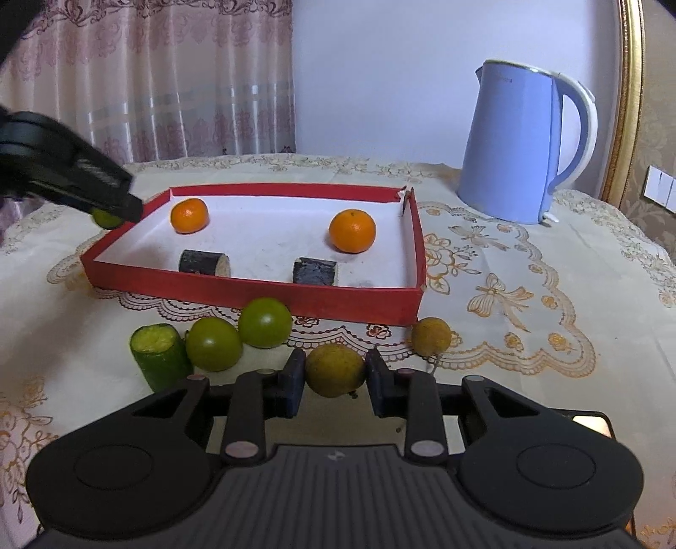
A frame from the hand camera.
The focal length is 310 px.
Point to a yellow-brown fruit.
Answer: (336,370)
